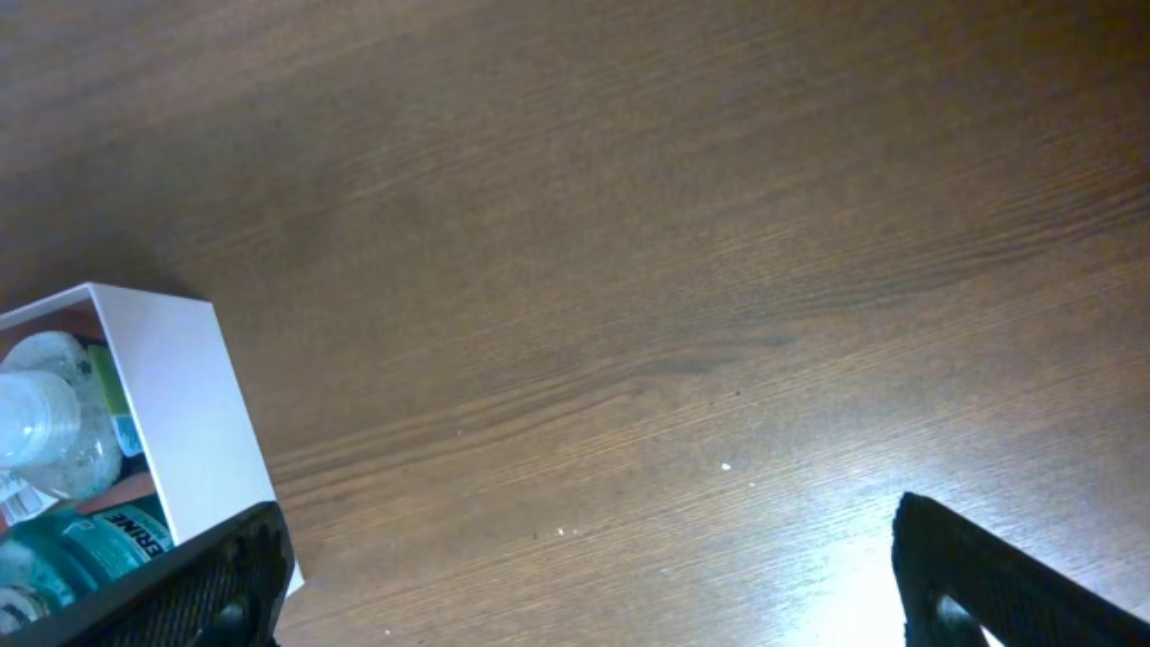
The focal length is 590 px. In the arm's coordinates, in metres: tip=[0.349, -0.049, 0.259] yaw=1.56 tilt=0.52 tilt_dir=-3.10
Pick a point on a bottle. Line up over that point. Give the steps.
Bottle: at (61, 452)
Where the gripper would land: (585, 419)
Offset right in the picture ≈ -0.233 m
Offset up in the picture ≈ -0.010 m
Picture right, in the arm's axes = (cos(yaw), sin(yaw)) = (cos(1.56), sin(1.56)) = (0.011, 1.000)
Picture up, in the arm's axes = (-sin(yaw), cos(yaw)) = (-1.000, 0.011)
Move = offset right × picture right + offset up × picture up = -0.233 × (0.011, 1.000) + (-0.010) × (-1.000, 0.011) = (0.007, -0.233) m
New position = tip + move = (0.349, -0.049) + (0.007, -0.233) = (0.356, -0.282) m
Distance to move = √(0.007² + (-0.233)²) = 0.233 m
Lined up before the move (within 0.02 m)? 0.233 ≥ 0.02, so no
